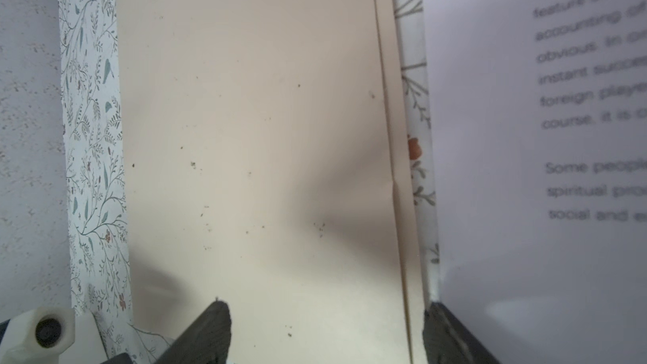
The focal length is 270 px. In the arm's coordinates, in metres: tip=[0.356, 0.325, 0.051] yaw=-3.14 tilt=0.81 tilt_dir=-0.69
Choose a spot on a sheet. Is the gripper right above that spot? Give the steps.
Sheet: at (570, 29)
Going straight down, the gripper lands at: (366, 288)
Gap right in the picture ≈ 0.068 m
Gap up in the picture ≈ 0.087 m
Picture right, in the arm's axes = (cos(yaw), sin(yaw)) = (cos(-3.14), sin(-3.14)) = (-1.000, -0.002)
Picture up, in the arm's axes = (-sin(yaw), cos(yaw)) = (0.002, -1.000)
Move = gap right · picture right + gap up · picture up = 0.068 · (-1.000, -0.002) + 0.087 · (0.002, -1.000) = (-0.068, -0.087) m
Goal = tip + move = (0.356, 0.325) + (-0.068, -0.087) = (0.288, 0.238) m
Length of the move = √((-0.068)² + (-0.087)²) = 0.110 m
Lined up (within 0.02 m)? 0.110 ≥ 0.02, so no
